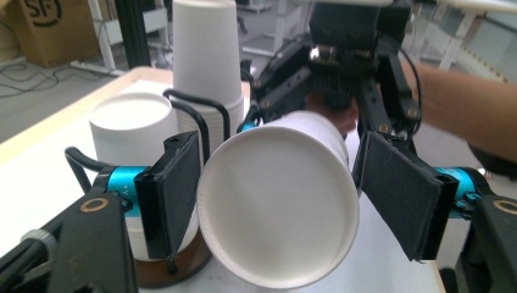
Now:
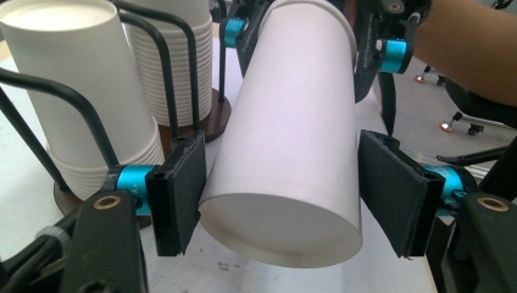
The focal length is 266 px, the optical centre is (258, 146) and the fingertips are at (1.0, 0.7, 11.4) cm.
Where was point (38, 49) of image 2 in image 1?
[113, 142]
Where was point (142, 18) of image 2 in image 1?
[188, 105]
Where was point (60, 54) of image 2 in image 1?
[128, 145]
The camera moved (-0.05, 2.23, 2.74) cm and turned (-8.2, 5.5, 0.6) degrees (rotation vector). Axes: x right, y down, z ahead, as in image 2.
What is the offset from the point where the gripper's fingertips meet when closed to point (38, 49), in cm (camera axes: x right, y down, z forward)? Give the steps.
In image 1: (113, 142)
Lens distortion: small
Without the rotation = (113, 142) rotated by (8.2, -5.5, -0.6) degrees = (76, 104)
Shift in y = 104 − 49 = 55 px
Pixels from centre = 104 − 146 = -42 px
Depth = (focal length × move down − pixels from centre × move ahead) / shift = (266 × 2.23 − (-42) × 2.74) / 55 = (593.18 − (-115.08)) / 55 = 708.26 / 55 = 12.9 cm
Right of the camera ≈ -10.8 cm
Down from the camera ≈ -4.8 cm
From the fingertips = (right, down, depth) − fingertips = (-10.8, -4.8, 12.9) − (1.0, 0.7, 11.4) = (-11.8, -5.5, 1.5) cm
Between the fingers? no
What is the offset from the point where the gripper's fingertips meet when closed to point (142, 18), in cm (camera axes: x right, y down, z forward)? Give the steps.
In image 1: (188, 105)
Lens distortion: small
Without the rotation = (188, 105) rotated by (8.2, -5.5, -0.6) degrees = (156, 64)
Shift in y = 64 − 18 = 46 px
Pixels from centre = 64 − 146 = -82 px
Depth = (focal length × move down − pixels from centre × move ahead) / shift = (266 × 2.23 − (-82) × 2.74) / 46 = (593.18 − (-224.68)) / 46 = 817.86 / 46 = 17.8 cm
Right of the camera = (x − centre x) × depth / focal length = (142 − 258) × 17.8 / 266 = -7.8 cm
Down from the camera = (y − centre y) × depth / focal length = (18 − 146) × 17.8 / 266 = -8.6 cm
From the fingertips = (right, down, depth) − fingertips = (-7.8, -8.6, 17.8) − (1.0, 0.7, 11.4) = (-8.8, -9.3, 6.4) cm
Between the fingers? no
